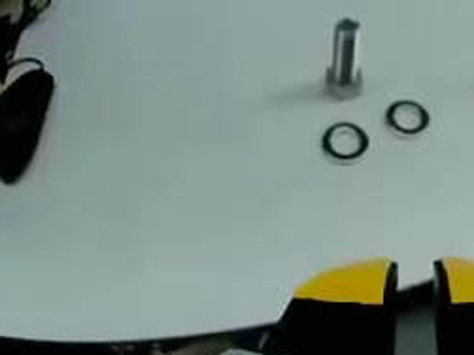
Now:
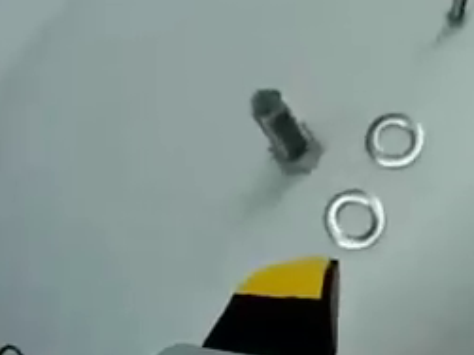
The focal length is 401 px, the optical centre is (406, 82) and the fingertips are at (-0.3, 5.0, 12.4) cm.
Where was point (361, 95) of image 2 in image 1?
[409, 77]
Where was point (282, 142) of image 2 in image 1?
[340, 63]
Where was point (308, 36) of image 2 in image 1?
[399, 29]
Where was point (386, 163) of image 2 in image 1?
[393, 128]
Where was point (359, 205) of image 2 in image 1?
[357, 138]
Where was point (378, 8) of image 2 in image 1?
[457, 42]
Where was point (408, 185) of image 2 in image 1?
[398, 149]
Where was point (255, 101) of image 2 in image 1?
[342, 20]
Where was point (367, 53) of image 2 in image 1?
[429, 62]
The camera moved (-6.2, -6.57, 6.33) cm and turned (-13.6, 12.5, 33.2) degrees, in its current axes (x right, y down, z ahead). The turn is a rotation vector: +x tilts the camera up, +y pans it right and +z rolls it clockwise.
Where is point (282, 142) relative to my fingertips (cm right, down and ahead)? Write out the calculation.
Same point in image 1: (340, 63)
Lens distortion: small
With the camera's turn undone = (340, 63) rotated by (13.6, -12.5, -33.2) degrees = (219, 36)
Shift in y = 36 − 142 = -106 px
Pixels from centre = 36 − 82 = -46 px
Depth = (focal length × move down − pixels from centre × move ahead) / shift = (401 × (-6.57) − (-46) × 6.33) / (-106) = (-2634.57 − (-291.18)) / (-106) = -2343.39 / (-106) = 22.1 cm
Right of the camera ≈ -7.1 cm
Down from the camera ≈ 3.4 cm
Offset = (right, down, depth) − fingertips = (-7.1, 3.4, 22.1) − (-0.3, 5.0, 12.4) = (-6.8, -1.6, 9.7) cm
Between the fingers? no
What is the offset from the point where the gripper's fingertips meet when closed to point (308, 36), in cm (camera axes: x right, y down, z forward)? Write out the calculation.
Same point in image 1: (399, 29)
Lens distortion: small
With the camera's turn undone = (399, 29) rotated by (13.6, -12.5, -33.2) degrees = (251, -31)
Shift in y = -31 − 36 = -67 px
Pixels from centre = -31 − 82 = -113 px
Depth = (focal length × move down − pixels from centre × move ahead) / shift = (401 × (-6.57) − (-113) × 6.33) / (-67) = (-2634.57 − (-715.29)) / (-67) = -1919.28 / (-67) = 28.6 cm
Right of the camera ≈ -7.2 cm
Down from the camera ≈ -3.4 cm
Offset = (right, down, depth) − fingertips = (-7.2, -3.4, 28.6) − (-0.3, 5.0, 12.4) = (-6.9, -8.4, 16.2) cm
Between the fingers? no
